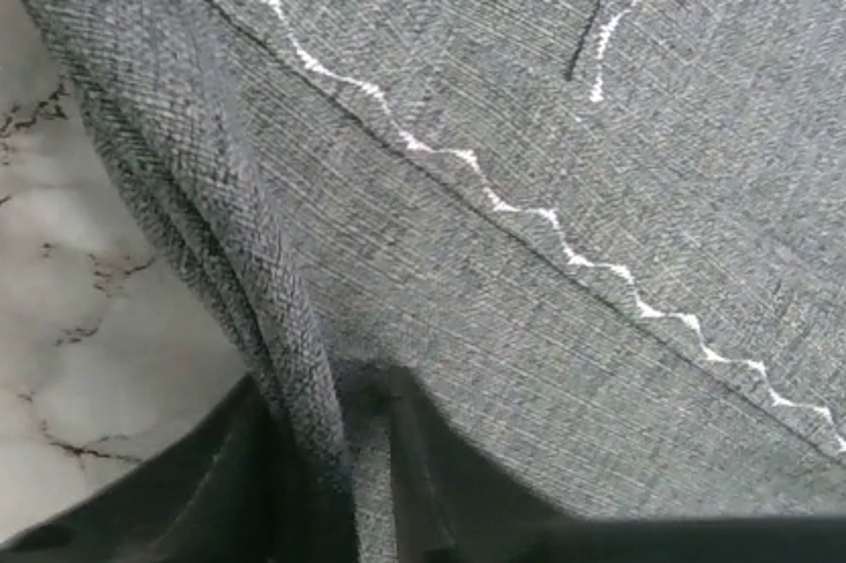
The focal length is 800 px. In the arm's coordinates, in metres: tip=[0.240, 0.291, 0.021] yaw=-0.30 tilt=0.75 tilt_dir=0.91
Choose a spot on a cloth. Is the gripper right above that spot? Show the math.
Cloth: at (582, 106)
Going straight down, the gripper lands at: (328, 386)
Offset right in the picture ≈ 0.051 m
Offset up in the picture ≈ 0.051 m
Picture right, in the arm's axes = (cos(yaw), sin(yaw)) = (cos(-0.30), sin(-0.30)) = (0.955, -0.296)
Picture up, in the arm's axes = (-sin(yaw), cos(yaw)) = (0.296, 0.955)
Move = offset right × picture right + offset up × picture up = 0.051 × (0.955, -0.296) + 0.051 × (0.296, 0.955) = (0.064, 0.034) m
Target = tip + move = (0.240, 0.291) + (0.064, 0.034) = (0.304, 0.325) m
Length of the move = √(0.064² + 0.034²) = 0.072 m
Lined up (within 0.02 m)? 0.072 ≥ 0.02, so no
